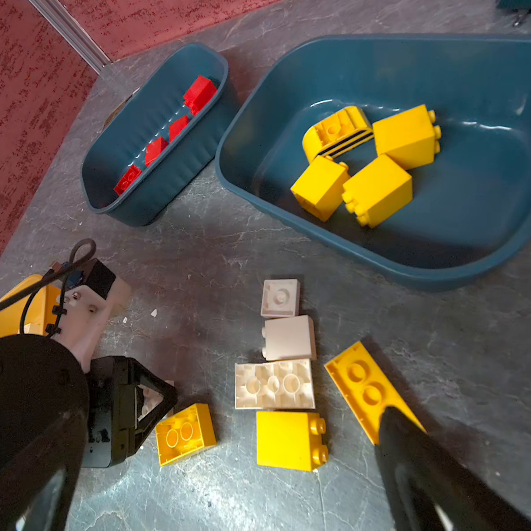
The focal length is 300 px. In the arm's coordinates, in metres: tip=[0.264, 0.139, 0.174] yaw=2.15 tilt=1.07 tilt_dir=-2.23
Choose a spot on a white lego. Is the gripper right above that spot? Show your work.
White lego: at (271, 386)
Where the gripper would land: (337, 432)
Offset right in the picture ~ -0.040 m
Offset up in the picture ~ 0.030 m
Picture right, in the arm's axes = (cos(yaw), sin(yaw)) = (cos(2.15), sin(2.15)) = (-0.547, 0.837)
Picture up, in the arm's axes = (-sin(yaw), cos(yaw)) = (-0.837, -0.547)
Move = offset right * picture right + offset up * picture up = -0.040 * (-0.547, 0.837) + 0.030 * (-0.837, -0.547) = (-0.003, -0.050) m
New position = tip + move = (0.264, 0.139) + (-0.003, -0.050) = (0.261, 0.089) m
Distance to move = sqrt((-0.003)**2 + (-0.050)**2) = 0.050 m
Lined up (within 0.02 m)? 0.050 >= 0.02, so no
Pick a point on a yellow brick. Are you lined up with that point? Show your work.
Yellow brick: at (407, 135)
Where the gripper would land: (337, 432)
Offset right in the picture ~ 0.097 m
Offset up in the picture ~ 0.191 m
Picture right, in the arm's axes = (cos(yaw), sin(yaw)) = (cos(2.15), sin(2.15)) = (-0.547, 0.837)
Picture up, in the arm's axes = (-sin(yaw), cos(yaw)) = (-0.837, -0.547)
Move = offset right * picture right + offset up * picture up = 0.097 * (-0.547, 0.837) + 0.191 * (-0.837, -0.547) = (-0.213, -0.023) m
New position = tip + move = (0.264, 0.139) + (-0.213, -0.023) = (0.051, 0.116) m
Distance to move = sqrt((-0.213)**2 + (-0.023)**2) = 0.214 m
Lined up (within 0.02 m)? 0.214 >= 0.02, so no
